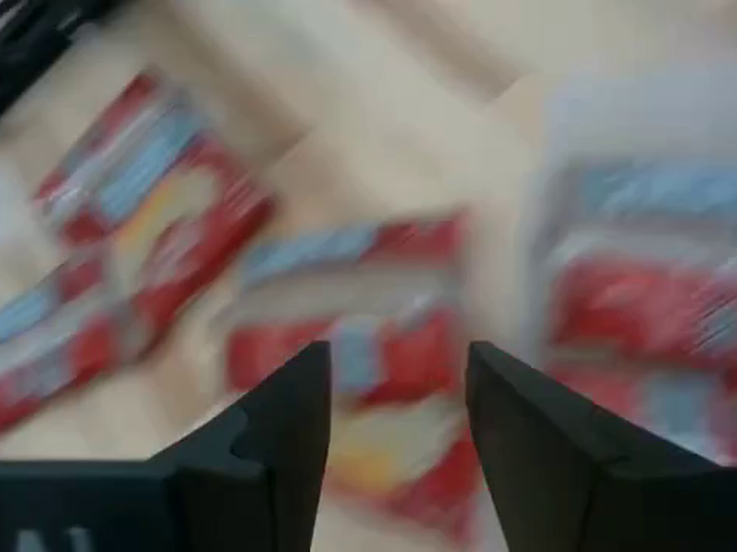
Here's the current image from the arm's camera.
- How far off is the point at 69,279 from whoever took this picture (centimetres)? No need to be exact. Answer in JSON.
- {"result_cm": 45}
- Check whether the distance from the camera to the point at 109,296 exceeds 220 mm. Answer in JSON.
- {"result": true}
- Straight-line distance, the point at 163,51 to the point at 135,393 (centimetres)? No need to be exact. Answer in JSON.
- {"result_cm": 33}
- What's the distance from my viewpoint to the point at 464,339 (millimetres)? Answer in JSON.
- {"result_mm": 308}
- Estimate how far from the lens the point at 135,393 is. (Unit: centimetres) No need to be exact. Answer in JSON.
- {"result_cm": 39}
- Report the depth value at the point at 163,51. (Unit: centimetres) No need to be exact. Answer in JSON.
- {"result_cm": 48}
